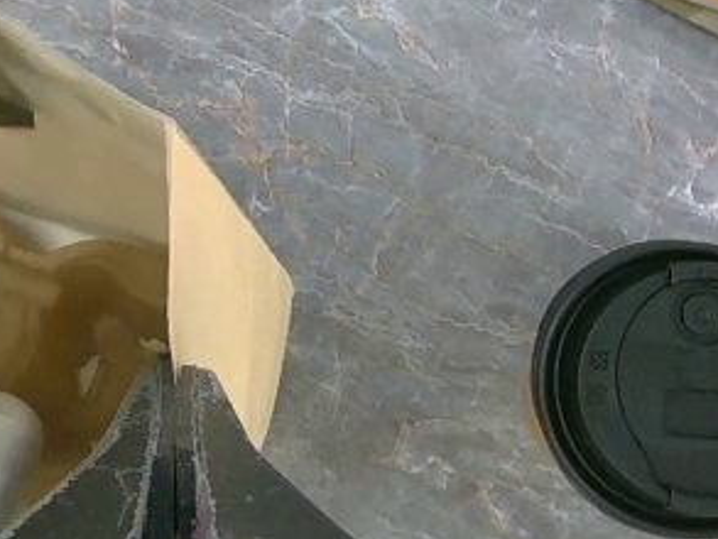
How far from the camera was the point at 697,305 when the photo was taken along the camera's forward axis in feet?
0.984

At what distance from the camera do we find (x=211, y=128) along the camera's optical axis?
1.373 ft

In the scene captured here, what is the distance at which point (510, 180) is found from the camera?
41.8cm

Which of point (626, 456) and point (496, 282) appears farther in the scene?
point (496, 282)

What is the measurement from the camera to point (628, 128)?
16.68 inches

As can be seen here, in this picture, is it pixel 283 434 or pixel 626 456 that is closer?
pixel 626 456

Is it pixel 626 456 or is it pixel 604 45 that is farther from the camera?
pixel 604 45

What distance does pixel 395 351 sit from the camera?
0.403 meters

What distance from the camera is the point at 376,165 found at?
41.7 centimetres

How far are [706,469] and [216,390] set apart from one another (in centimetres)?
20.4

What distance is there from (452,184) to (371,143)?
0.126 ft

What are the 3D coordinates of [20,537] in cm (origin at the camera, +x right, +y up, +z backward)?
(-3.0, -2.4, -8.1)

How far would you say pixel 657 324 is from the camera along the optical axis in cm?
29.8

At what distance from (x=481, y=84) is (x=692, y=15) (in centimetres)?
8.9

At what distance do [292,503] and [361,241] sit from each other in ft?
1.050

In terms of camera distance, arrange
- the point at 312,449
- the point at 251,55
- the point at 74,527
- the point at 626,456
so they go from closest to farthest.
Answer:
1. the point at 74,527
2. the point at 626,456
3. the point at 312,449
4. the point at 251,55

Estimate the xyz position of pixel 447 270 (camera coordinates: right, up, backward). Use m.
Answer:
(0.035, 0.000, -0.410)

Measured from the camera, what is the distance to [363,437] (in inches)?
15.58

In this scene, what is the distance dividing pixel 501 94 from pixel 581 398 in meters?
0.172

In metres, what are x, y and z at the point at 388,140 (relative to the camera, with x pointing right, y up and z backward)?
(0.011, 0.055, -0.419)

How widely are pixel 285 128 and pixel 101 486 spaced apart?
0.336 meters

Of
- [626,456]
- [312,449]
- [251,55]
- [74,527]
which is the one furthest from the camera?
[251,55]

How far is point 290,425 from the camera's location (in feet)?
1.298
